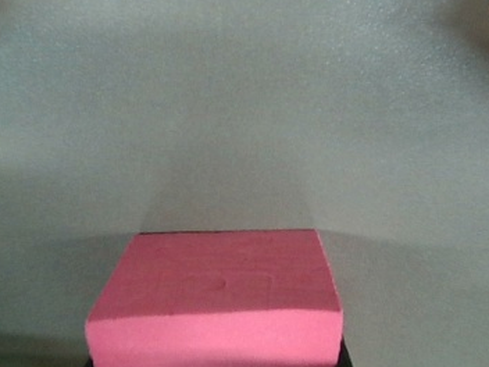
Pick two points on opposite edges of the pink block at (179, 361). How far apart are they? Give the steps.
Actual size: about 5.5 cm
Opposite edges: (93, 361), (335, 361)
Size in pixels = 335 - 93 = 242 px
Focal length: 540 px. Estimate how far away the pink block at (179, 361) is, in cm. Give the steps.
Distance from the camera = focal length * actual size / size in pixels = 540 * 5.5 / 242 = 12.3 cm
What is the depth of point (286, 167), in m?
0.18
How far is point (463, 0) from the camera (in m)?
0.16
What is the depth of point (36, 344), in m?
0.19
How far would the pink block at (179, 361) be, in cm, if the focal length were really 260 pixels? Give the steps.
Distance from the camera = focal length * actual size / size in pixels = 260 * 5.5 / 242 = 5.9 cm
